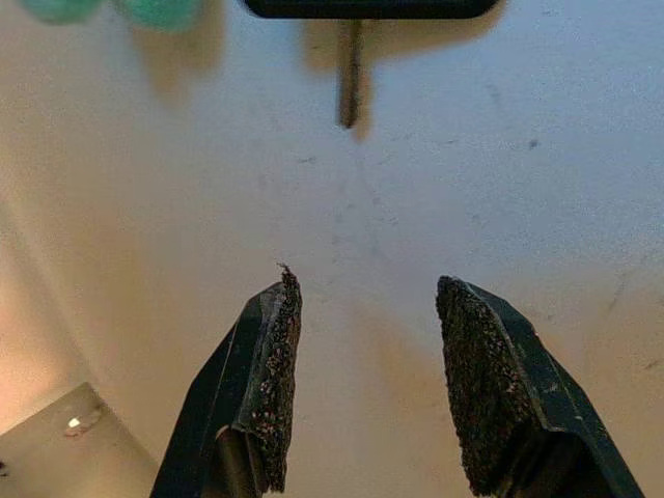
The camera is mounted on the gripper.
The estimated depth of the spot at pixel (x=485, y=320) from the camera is 8.6 cm.
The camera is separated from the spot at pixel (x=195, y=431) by 6.7 cm.
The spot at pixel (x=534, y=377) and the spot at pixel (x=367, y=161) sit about 7.9 cm from each other.
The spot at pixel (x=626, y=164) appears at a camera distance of 9.0 cm.
